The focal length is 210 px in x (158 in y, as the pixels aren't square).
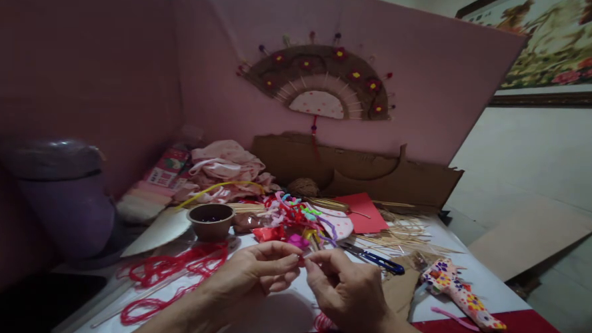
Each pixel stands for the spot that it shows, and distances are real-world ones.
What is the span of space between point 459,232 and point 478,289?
4.859 ft

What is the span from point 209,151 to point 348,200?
0.373 meters

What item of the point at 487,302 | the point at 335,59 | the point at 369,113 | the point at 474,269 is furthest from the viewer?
the point at 369,113

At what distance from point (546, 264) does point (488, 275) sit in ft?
3.937

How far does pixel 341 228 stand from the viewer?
408 mm

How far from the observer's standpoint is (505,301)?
27.8 centimetres

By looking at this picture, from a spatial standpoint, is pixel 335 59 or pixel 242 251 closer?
pixel 242 251

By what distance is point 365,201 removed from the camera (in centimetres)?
52.0

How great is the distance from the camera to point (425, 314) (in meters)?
0.249

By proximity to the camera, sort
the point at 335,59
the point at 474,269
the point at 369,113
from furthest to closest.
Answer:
the point at 369,113 → the point at 335,59 → the point at 474,269

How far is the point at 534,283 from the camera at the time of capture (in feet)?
2.995

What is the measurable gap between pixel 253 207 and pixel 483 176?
1.580 meters

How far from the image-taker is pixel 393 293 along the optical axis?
0.266m

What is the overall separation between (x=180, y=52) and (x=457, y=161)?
5.731 feet

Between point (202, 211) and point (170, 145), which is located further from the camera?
point (170, 145)

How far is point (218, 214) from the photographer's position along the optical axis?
1.313 feet

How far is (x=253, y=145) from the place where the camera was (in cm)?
60.8

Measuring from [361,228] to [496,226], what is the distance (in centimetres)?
136.2

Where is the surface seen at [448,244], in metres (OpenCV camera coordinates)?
(0.359, 0.243, 0.432)

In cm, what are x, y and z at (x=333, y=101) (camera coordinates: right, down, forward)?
(9.4, -20.9, 52.8)

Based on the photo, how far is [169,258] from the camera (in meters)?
0.318

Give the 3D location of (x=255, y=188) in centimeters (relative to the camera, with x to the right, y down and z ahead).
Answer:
(-9.7, 7.5, 52.1)

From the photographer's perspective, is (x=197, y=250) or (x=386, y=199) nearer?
(x=197, y=250)
